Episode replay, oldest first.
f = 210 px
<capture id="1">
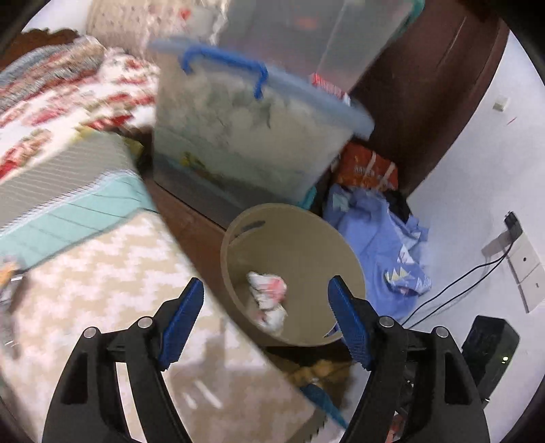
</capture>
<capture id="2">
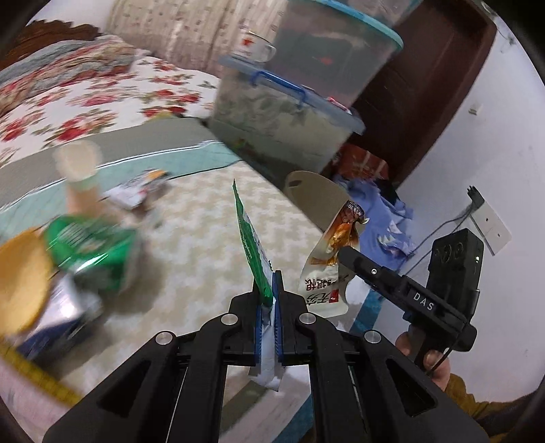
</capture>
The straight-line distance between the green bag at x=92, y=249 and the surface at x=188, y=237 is 5.0in.
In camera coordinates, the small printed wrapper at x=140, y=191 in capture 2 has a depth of 8.7in.
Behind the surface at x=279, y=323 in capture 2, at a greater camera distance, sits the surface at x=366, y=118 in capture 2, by 39.7in.
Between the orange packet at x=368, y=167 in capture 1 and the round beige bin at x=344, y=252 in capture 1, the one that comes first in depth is the round beige bin.
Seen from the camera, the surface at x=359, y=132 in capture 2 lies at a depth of 18.3in.
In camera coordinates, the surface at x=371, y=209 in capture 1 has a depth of 25.9in.
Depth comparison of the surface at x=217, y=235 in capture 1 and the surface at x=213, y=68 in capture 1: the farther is the surface at x=217, y=235 in capture 1.
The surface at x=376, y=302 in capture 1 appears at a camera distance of 19.9in.
